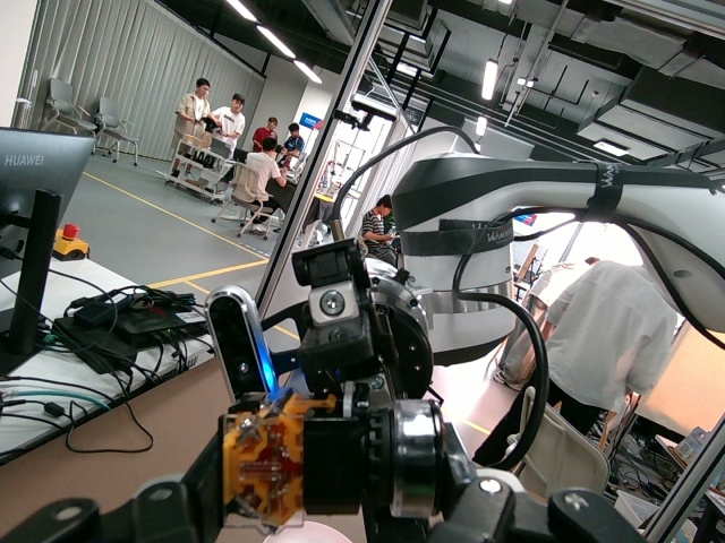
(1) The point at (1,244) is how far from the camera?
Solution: Roughly 80.2 cm from the viewpoint.
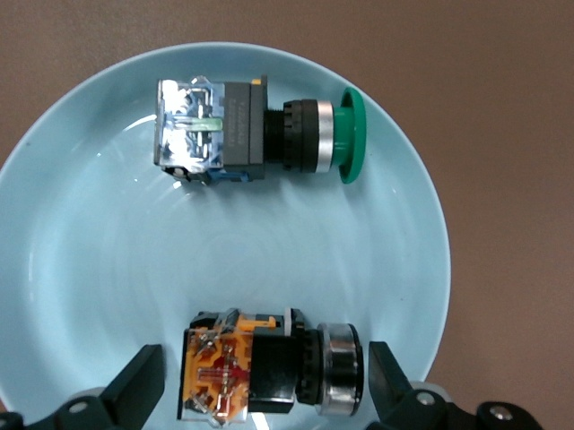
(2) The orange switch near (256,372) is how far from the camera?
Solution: Roughly 12.9 cm from the viewpoint.
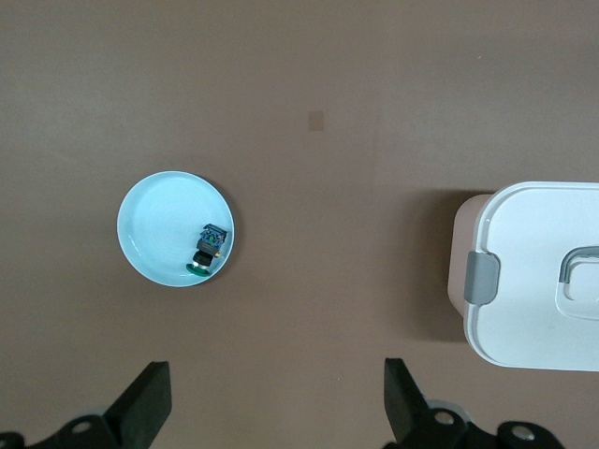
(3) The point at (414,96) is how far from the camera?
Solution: Roughly 55.3 cm from the viewpoint.
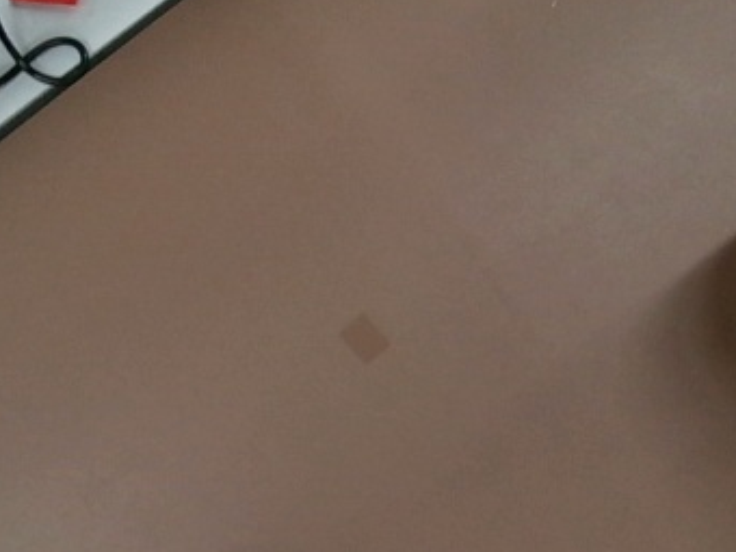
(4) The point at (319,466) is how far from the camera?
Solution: Roughly 57.9 cm from the viewpoint.
